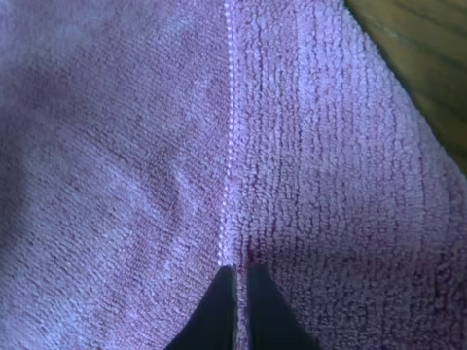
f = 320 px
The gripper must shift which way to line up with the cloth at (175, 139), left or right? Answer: Relative to the end effector, the cloth at (175, 139) falls on the left.
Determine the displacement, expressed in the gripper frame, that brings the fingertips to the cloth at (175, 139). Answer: The TCP reaches the cloth at (175, 139) after a tool-frame translation of 2.5 cm left, 3.1 cm up and 4.9 cm forward.
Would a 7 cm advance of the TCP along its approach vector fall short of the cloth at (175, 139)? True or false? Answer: false
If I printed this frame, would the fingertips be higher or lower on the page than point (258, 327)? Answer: The fingertips are higher in the frame.
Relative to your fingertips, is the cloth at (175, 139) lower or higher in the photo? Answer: The cloth at (175, 139) is higher in the photo.
